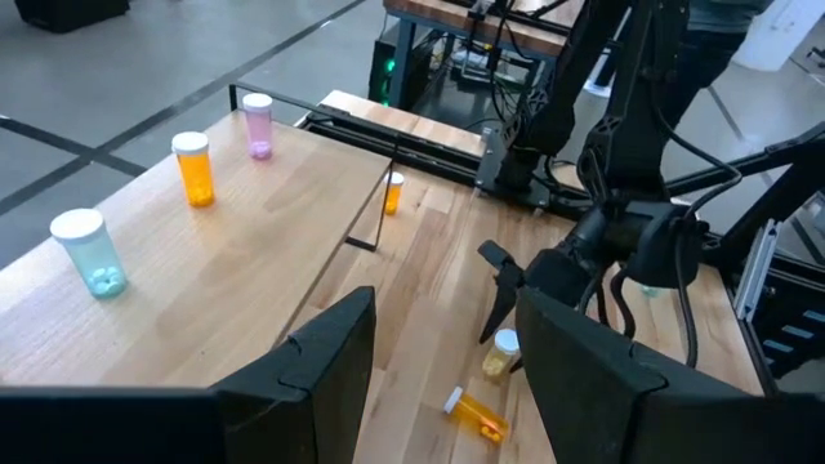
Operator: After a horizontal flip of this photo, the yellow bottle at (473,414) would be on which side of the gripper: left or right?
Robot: Left
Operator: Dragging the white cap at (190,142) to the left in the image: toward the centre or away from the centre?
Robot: Away from the centre
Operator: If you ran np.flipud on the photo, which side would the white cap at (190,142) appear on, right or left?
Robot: Left
